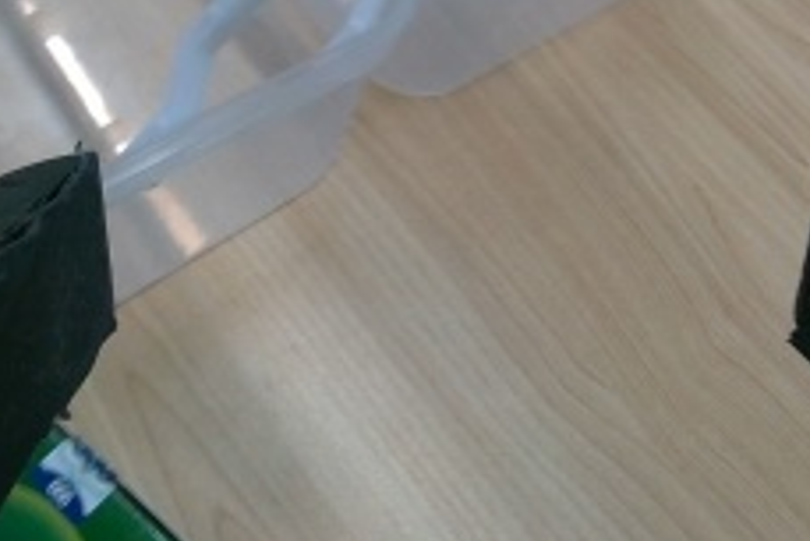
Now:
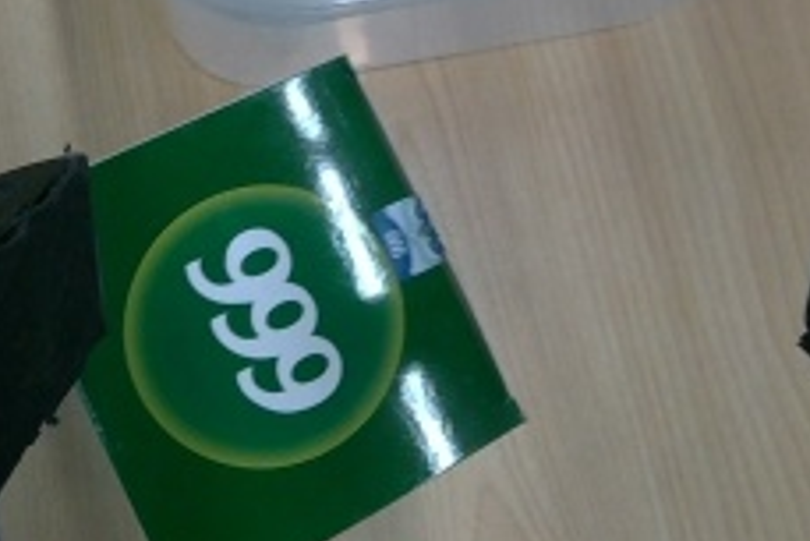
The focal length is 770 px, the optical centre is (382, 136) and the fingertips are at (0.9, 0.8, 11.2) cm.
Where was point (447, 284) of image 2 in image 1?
[126, 511]
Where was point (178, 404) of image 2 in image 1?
out of view
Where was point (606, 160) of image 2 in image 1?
[332, 314]
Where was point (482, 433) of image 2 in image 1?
out of view
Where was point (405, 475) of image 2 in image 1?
out of view
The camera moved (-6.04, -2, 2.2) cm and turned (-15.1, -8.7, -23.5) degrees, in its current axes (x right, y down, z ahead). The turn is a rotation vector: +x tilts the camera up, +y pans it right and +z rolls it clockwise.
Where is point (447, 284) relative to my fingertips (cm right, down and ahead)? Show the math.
Match in image 1: (126, 511)
Lens distortion: small
Without the rotation = (126, 511) rotated by (15.1, 8.7, 23.5) degrees = (187, 185)
Parallax in x = 187 - 447 = -260 px
Pixels from centre = 187 - 382 = -195 px
Depth = (focal length * move right - pixels from centre * move ahead) / parallax = (770 * (-6.04) - (-195) * 2.2) / (-260) = (-4650.8 - (-429)) / (-260) = -4221.8 / (-260) = 16.2 cm
Right of the camera = (x - centre x) * depth / focal length = (447 - 382) * 16.2 / 770 = 1.4 cm
Down from the camera = (y - centre y) * depth / focal length = (284 - 136) * 16.2 / 770 = 3.1 cm
Offset = (right, down, depth) - fingertips = (1.4, 3.1, 16.2) - (0.9, 0.8, 11.2) = (0.5, 2.3, 5.0) cm
Between the fingers? no
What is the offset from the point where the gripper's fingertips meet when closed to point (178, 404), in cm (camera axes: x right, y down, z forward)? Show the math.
Match in image 1: out of view, so can't triangulate
Depth: about 14.8 cm
Right of the camera = (x - centre x) * depth / focal length = (178 - 382) * 14.8 / 770 = -3.9 cm
Down from the camera = (y - centre y) * depth / focal length = (404 - 136) * 14.8 / 770 = 5.2 cm
Offset = (right, down, depth) - fingertips = (-3.9, 5.2, 14.8) - (0.9, 0.8, 11.2) = (-4.8, 4.4, 3.6) cm
Between the fingers? no
